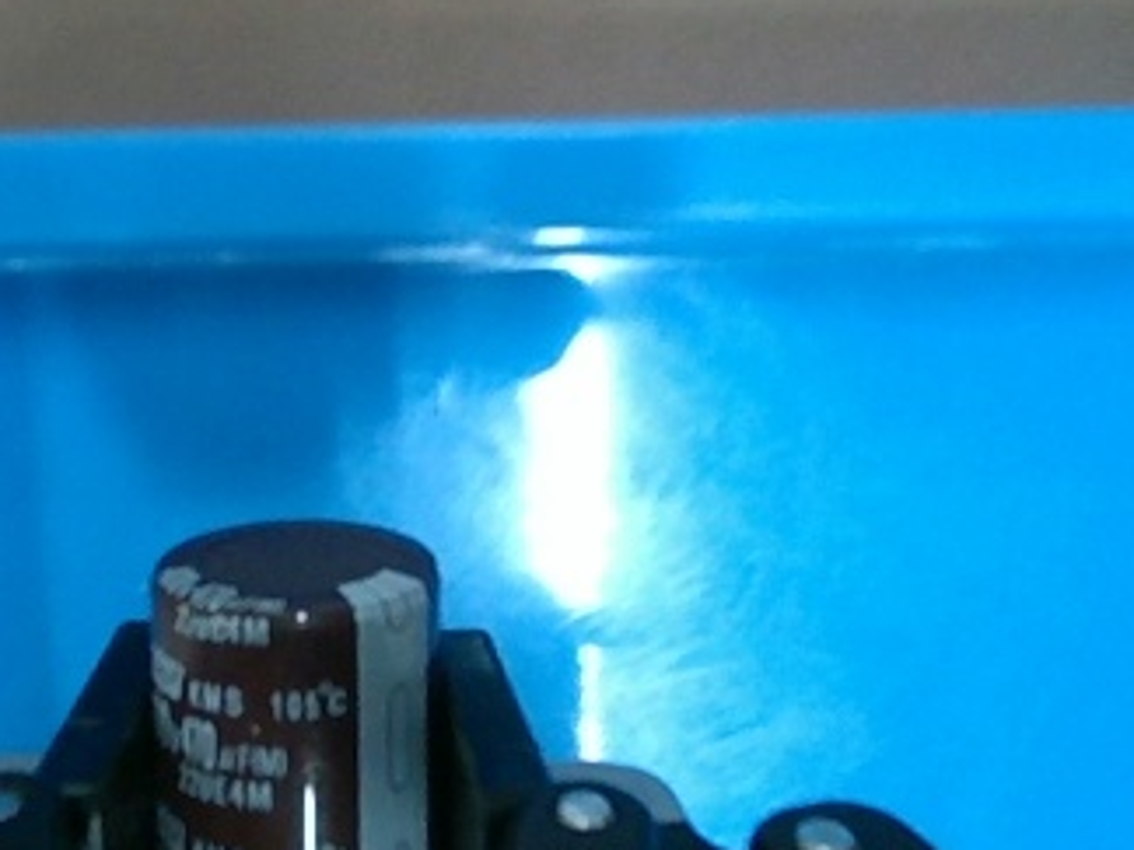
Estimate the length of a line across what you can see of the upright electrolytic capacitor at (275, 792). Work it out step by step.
True span ~ 2.7 cm
Edges: (159, 792), (428, 792)
Span in pixels = 428 - 159 = 269 px
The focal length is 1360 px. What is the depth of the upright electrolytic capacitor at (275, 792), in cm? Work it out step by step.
Depth = focal length * true span / span in pixels = 1360 * 2.7 / 269 = 13.7 cm
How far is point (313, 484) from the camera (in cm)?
20.7
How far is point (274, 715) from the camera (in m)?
0.127
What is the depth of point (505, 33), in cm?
19.5
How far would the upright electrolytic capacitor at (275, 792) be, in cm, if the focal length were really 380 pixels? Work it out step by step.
Depth = focal length * true span / span in pixels = 380 * 2.7 / 269 = 3.8 cm
